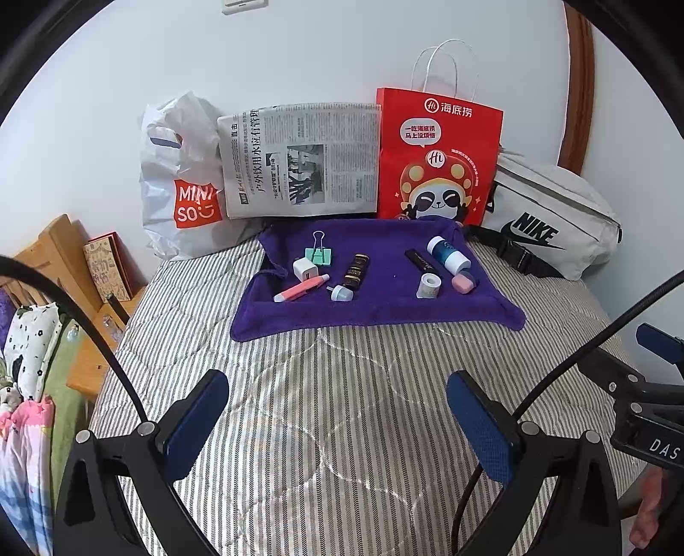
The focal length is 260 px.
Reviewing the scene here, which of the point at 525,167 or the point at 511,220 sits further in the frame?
the point at 511,220

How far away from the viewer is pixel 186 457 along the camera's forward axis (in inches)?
2.59

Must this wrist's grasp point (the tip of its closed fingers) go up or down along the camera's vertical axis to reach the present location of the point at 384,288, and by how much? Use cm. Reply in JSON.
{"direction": "up", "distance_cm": 4.8}

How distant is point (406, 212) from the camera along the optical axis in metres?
0.456

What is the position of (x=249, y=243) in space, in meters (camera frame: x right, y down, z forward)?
(-0.169, -0.102, 0.473)

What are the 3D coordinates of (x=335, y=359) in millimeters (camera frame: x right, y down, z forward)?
(-2, 71, 295)

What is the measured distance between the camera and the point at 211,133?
314 millimetres

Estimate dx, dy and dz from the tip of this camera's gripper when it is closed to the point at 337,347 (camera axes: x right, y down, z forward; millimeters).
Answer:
(1, 25, 176)

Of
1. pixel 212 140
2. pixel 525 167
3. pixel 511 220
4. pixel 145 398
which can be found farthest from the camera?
pixel 511 220

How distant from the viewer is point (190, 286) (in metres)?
0.392

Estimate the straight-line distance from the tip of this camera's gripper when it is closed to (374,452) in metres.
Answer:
0.145

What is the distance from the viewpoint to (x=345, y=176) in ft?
1.348

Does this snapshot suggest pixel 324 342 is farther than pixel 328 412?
Yes

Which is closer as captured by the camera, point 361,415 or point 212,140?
point 361,415

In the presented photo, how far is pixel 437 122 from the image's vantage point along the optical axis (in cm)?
34.5

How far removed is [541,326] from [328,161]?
0.433 metres

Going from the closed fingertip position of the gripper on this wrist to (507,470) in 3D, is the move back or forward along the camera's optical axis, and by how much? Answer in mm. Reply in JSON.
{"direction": "back", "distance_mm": 76}

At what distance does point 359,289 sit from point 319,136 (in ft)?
0.841

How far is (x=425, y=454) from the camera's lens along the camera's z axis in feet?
0.686

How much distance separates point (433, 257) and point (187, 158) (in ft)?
1.355

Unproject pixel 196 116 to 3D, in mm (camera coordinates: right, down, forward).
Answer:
(-217, -278, 290)

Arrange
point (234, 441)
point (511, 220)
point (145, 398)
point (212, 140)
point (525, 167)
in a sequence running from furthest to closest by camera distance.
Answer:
point (511, 220) → point (525, 167) → point (212, 140) → point (145, 398) → point (234, 441)

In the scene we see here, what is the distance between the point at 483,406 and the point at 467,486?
18.0 centimetres

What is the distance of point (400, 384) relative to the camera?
26.8 cm

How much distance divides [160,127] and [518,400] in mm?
570

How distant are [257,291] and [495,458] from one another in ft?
1.011

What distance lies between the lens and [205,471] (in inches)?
7.67
